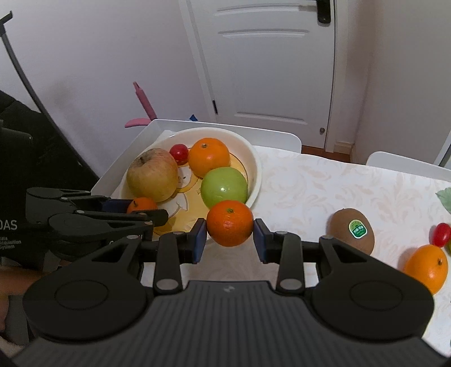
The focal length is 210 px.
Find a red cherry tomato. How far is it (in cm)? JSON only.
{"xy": [179, 150], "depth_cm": 31.3}
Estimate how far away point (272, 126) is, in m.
1.36
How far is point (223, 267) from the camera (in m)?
0.22
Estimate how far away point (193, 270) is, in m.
0.22
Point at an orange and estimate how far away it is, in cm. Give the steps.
Position in the image: (229, 219)
Edge pixels: (206, 223), (252, 223)
Size in pixels = 252 - 206 = 46 px
Real size ≈ 3.1 cm
Depth = focal length · real size / size in pixels = 210 · 3.1 / 46 = 14.2 cm
